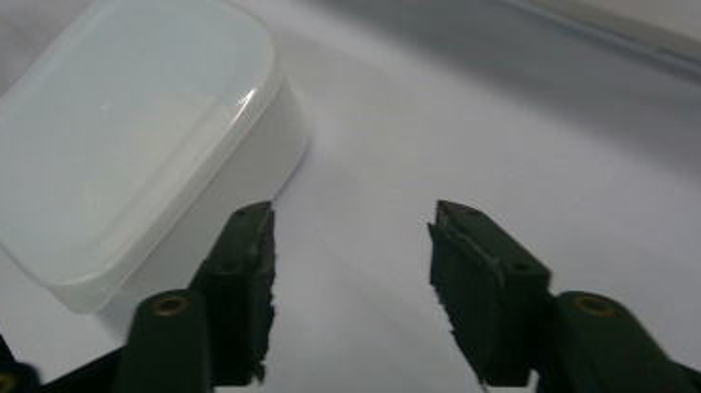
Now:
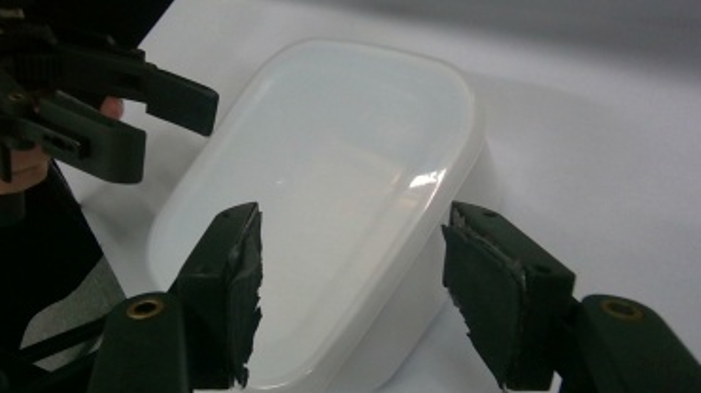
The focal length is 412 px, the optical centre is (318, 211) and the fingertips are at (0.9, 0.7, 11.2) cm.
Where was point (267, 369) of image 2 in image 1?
[70, 264]
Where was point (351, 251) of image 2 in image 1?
[159, 165]
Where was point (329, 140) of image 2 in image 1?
[154, 72]
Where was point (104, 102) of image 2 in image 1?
out of view
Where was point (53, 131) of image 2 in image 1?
out of view
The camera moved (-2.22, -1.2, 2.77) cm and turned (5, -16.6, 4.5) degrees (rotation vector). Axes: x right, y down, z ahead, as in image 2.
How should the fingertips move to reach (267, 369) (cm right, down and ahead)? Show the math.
In image 1: (70, 264)
Lens distortion: small
Corrected for the turn = (70, 264) rotated by (-5, 16.6, -4.5) degrees = (215, 306)
Parallax in y = 306 - 369 = -63 px
Pixels from centre = 306 - 211 = 95 px
Depth = (focal length * move down - pixels from centre * move ahead) / parallax = (412 * (-1.2) - 95 * 2.77) / (-63) = (-494.4 - 263.15) / (-63) = -757.55 / (-63) = 12.0 cm
Right of the camera = (x - centre x) * depth / focal length = (267 - 318) * 12.0 / 412 = -1.5 cm
Down from the camera = (y - centre y) * depth / focal length = (369 - 211) * 12.0 / 412 = 4.6 cm
From the fingertips = (right, down, depth) - fingertips = (-1.5, 4.6, 12.0) - (0.9, 0.7, 11.2) = (-2.4, 3.9, 0.8) cm
Between the fingers? no
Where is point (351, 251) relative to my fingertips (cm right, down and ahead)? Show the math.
In image 1: (159, 165)
Lens distortion: small
Corrected for the turn = (159, 165) rotated by (-5, 16.6, -4.5) degrees = (284, 210)
Parallax in x = 284 - 351 = -67 px
Pixels from centre = 284 - 318 = -34 px
Depth = (focal length * move right - pixels from centre * move ahead) / parallax = (412 * (-2.22) - (-34) * 2.77) / (-67) = (-914.64 - (-94.18)) / (-67) = -820.46 / (-67) = 12.2 cm
Right of the camera = (x - centre x) * depth / focal length = (351 - 318) * 12.2 / 412 = 1.0 cm
Down from the camera = (y - centre y) * depth / focal length = (251 - 211) * 12.2 / 412 = 1.2 cm
From the fingertips = (right, down, depth) - fingertips = (1.0, 1.2, 12.2) - (0.9, 0.7, 11.2) = (0.1, 0.5, 1.0) cm
Between the fingers? maybe
